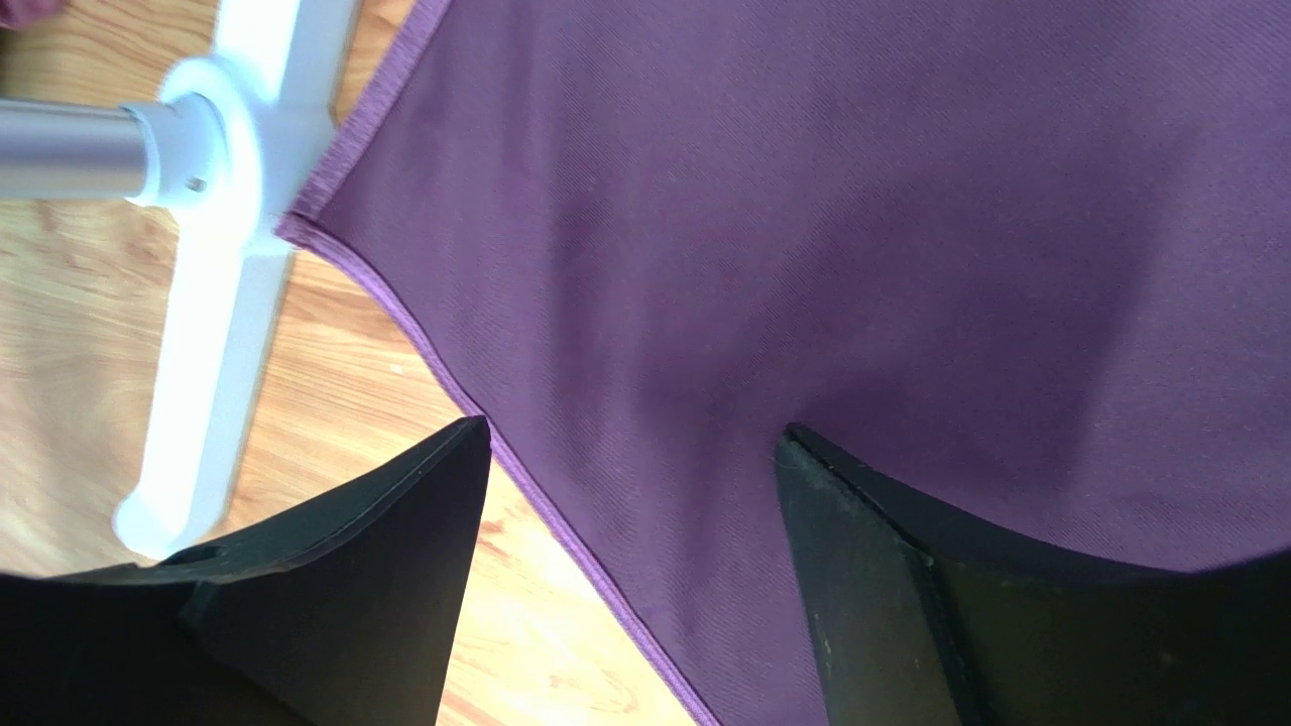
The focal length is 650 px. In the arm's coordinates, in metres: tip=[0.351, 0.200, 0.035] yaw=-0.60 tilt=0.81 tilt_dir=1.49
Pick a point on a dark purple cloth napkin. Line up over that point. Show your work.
Dark purple cloth napkin: pixel (894, 223)
Where the gripper would land: (671, 414)
Gap right in the image ≈ 0.051 m
Gap up in the image ≈ 0.047 m
Image right, in the arm's axes = (cos(yaw), sin(yaw)) = (cos(-0.60), sin(-0.60)) = (0.825, -0.565)
Image up, in the arm's axes = (-sin(yaw), cos(yaw)) = (0.565, 0.825)
Move = gap right × image right + gap up × image up = 0.051 × (0.825, -0.565) + 0.047 × (0.565, 0.825) = (0.069, 0.010) m
Target = tip + move = (0.351, 0.200) + (0.069, 0.010) = (0.420, 0.210) m
Length of the move = √(0.069² + 0.010²) = 0.070 m
Lined up already (within 0.02 m)? 0.070 ≥ 0.02, so no
